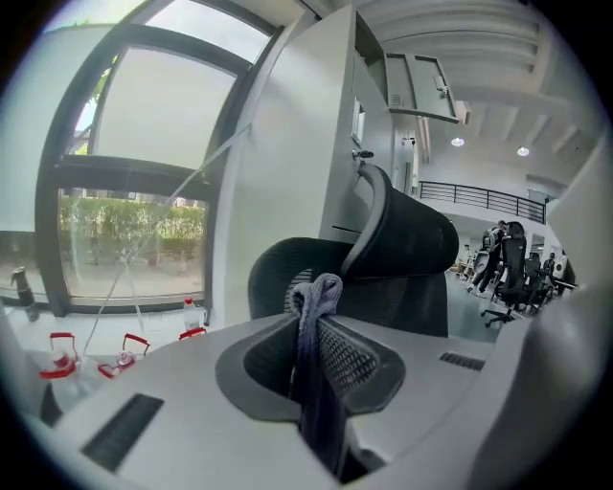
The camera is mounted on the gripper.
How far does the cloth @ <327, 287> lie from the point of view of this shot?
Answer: 10.5 cm
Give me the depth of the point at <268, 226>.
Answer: 30.3 cm
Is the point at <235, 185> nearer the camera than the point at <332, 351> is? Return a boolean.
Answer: False
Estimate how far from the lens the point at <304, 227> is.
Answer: 22.8 cm
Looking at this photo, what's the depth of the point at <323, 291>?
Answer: 10.4 cm
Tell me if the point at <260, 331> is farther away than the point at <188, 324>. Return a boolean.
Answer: False
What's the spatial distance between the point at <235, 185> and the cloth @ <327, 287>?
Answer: 52.5 cm
